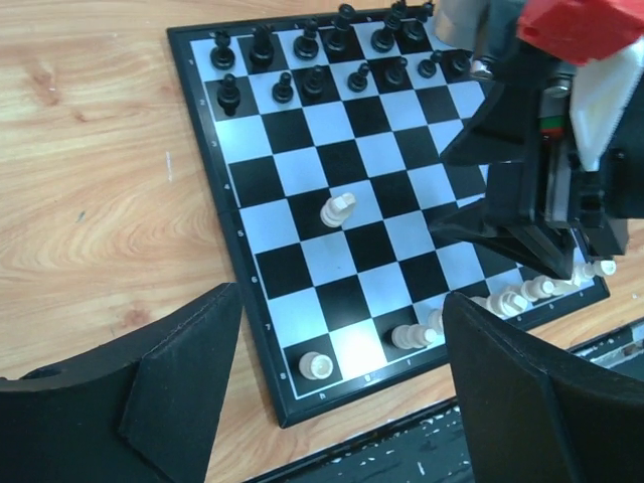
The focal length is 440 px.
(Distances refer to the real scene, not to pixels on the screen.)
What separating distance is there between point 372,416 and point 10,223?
10.26 inches

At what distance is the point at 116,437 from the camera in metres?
0.071

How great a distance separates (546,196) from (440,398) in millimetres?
209

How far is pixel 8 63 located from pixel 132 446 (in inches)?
12.58

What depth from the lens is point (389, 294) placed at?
0.298m

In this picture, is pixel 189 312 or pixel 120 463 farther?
pixel 189 312

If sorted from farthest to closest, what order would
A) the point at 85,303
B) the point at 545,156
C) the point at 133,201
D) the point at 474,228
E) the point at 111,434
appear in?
the point at 133,201
the point at 85,303
the point at 474,228
the point at 545,156
the point at 111,434

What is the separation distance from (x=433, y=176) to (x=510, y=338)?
246 mm

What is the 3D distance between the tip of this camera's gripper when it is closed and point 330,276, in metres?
0.143

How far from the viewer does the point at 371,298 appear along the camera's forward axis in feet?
0.965

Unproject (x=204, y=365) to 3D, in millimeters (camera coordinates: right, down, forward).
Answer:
(-31, 32, 115)

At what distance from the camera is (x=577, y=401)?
0.063m

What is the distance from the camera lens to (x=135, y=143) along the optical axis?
11.88 inches

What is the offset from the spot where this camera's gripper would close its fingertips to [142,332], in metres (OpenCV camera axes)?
(-0.048, 0.001, -0.048)

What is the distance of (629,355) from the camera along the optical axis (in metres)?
0.349

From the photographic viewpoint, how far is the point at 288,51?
12.86 inches

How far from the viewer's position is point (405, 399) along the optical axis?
0.299m

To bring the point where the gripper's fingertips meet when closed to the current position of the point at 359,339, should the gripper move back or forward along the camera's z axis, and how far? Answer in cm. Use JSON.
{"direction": "forward", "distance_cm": 13.7}

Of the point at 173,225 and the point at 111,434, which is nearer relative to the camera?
the point at 111,434

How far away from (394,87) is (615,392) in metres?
0.312

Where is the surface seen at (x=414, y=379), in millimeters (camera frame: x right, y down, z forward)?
(65, 98, 303)

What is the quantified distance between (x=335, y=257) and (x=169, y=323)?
0.195 m

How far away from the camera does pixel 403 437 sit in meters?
0.293

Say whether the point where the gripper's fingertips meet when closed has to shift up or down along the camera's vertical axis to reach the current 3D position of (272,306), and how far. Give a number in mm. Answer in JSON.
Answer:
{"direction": "down", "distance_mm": 21}

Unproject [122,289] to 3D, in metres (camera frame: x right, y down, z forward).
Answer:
(-0.125, 0.030, 0.278)

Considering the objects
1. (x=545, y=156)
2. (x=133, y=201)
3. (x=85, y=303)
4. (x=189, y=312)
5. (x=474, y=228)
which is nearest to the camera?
(x=189, y=312)

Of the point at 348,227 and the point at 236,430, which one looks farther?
the point at 348,227
